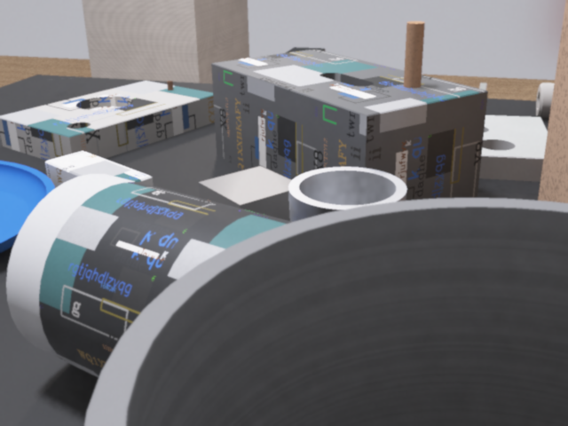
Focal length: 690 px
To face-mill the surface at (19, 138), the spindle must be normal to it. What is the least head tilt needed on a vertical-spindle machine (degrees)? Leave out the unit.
90
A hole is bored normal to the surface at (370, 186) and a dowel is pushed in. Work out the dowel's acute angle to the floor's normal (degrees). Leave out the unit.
89
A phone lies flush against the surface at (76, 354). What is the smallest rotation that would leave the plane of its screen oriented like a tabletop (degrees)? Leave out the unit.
75
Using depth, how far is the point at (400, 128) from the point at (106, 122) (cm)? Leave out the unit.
20.1
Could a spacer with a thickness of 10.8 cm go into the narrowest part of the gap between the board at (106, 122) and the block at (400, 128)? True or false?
False.
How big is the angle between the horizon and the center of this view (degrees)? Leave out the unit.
23
